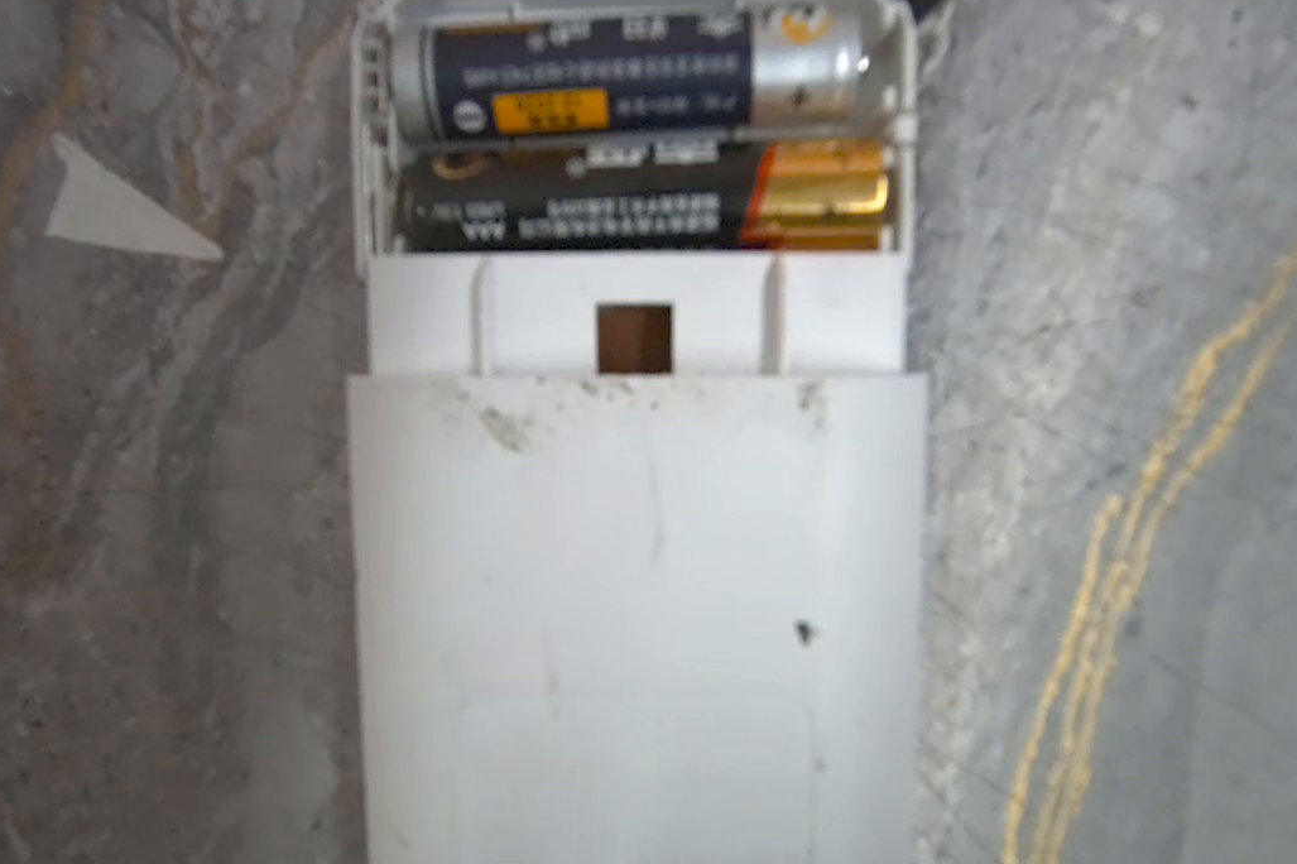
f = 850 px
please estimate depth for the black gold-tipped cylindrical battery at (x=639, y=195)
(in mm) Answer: 77 mm
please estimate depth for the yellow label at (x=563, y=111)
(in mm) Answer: 78 mm
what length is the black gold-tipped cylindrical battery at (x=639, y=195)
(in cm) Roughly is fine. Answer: 5 cm
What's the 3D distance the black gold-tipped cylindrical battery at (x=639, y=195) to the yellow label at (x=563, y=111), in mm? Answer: 10 mm
